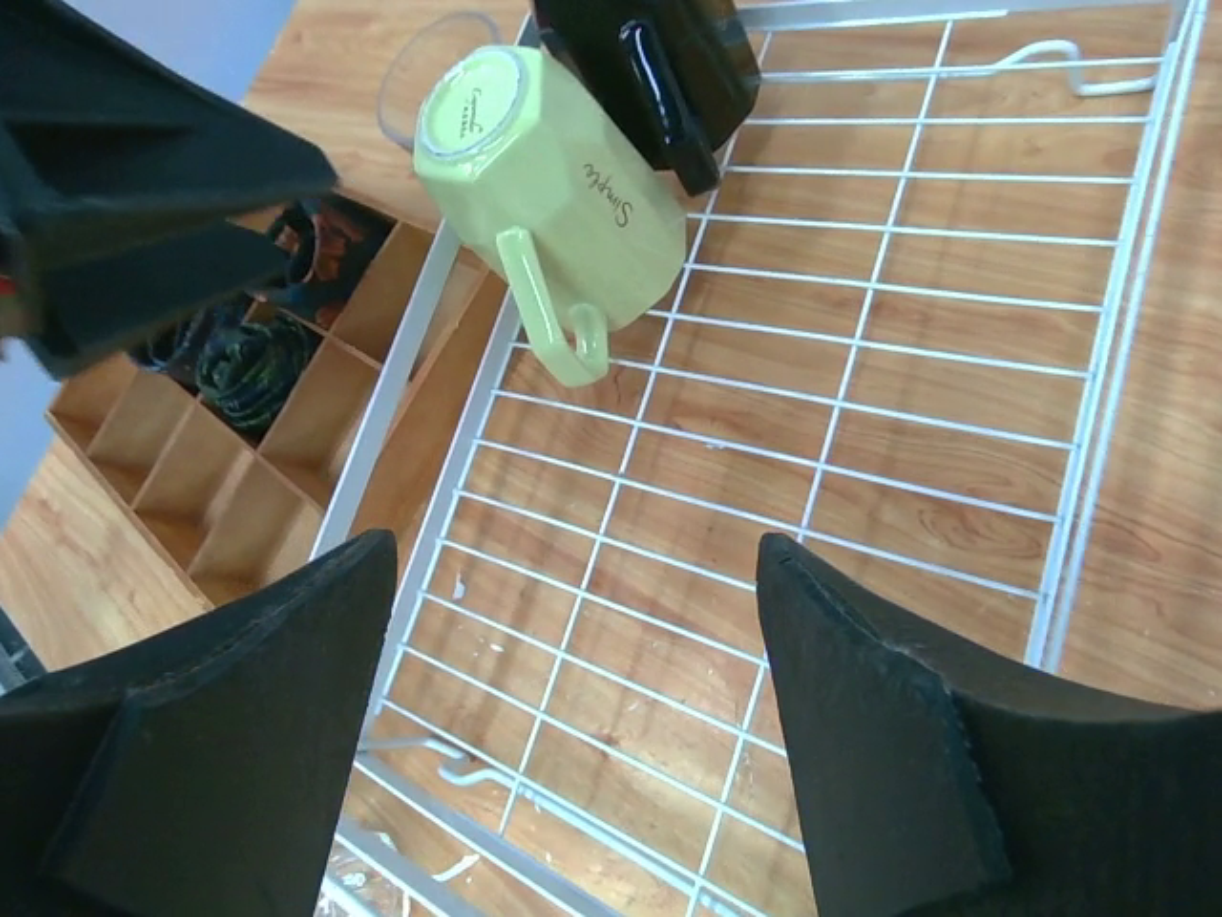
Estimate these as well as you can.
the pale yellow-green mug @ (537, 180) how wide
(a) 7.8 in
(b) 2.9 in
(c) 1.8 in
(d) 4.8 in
b
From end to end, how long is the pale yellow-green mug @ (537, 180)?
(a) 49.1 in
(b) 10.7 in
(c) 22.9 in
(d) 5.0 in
d
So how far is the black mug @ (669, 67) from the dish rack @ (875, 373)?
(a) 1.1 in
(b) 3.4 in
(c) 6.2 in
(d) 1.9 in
c
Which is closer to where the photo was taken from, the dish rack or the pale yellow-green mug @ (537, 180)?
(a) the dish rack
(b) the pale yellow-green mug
b
